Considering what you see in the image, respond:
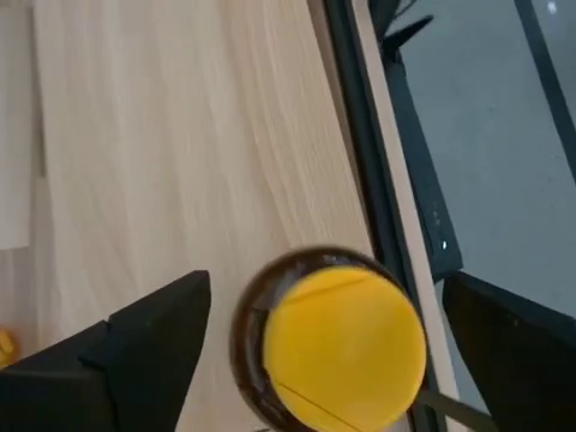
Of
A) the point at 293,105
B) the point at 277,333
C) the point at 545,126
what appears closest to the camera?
the point at 277,333

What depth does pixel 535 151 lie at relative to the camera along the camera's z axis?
128.0 cm

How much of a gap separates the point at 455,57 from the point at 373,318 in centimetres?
147.7

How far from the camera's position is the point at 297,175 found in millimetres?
269

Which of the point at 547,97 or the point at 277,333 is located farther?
the point at 547,97

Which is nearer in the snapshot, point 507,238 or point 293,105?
point 293,105

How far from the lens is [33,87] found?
314 millimetres

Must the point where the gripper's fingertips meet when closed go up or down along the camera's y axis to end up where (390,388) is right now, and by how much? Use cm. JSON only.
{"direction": "down", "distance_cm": 3.0}

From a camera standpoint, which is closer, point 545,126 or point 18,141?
point 18,141

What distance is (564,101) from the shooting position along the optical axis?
1341 mm

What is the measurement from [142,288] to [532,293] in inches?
49.26

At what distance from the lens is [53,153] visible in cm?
25.9

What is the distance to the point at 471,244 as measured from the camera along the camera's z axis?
118.0 cm

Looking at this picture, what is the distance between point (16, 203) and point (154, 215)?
121 millimetres

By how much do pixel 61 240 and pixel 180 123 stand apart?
0.107 metres

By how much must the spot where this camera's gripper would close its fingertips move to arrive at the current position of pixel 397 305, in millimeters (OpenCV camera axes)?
(20, 7, 6)

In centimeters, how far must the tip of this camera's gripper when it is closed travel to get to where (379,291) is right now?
1.7

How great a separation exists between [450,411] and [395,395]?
10.4 cm

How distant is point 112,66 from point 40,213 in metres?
0.120

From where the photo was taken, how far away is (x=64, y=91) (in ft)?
0.884

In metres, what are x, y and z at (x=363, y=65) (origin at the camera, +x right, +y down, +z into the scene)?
(0.062, -0.125, 0.323)

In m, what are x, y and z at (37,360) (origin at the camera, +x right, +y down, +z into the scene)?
(-0.039, 0.023, 0.061)

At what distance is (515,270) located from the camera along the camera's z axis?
1171 mm

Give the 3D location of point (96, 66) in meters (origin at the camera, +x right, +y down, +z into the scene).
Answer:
(-0.134, -0.105, 0.276)

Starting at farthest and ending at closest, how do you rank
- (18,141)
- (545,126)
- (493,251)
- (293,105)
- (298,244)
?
(545,126), (493,251), (18,141), (293,105), (298,244)

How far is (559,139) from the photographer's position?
4.266ft

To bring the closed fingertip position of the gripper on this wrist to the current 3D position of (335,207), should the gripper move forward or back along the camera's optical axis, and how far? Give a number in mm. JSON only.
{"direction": "forward", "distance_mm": 157}
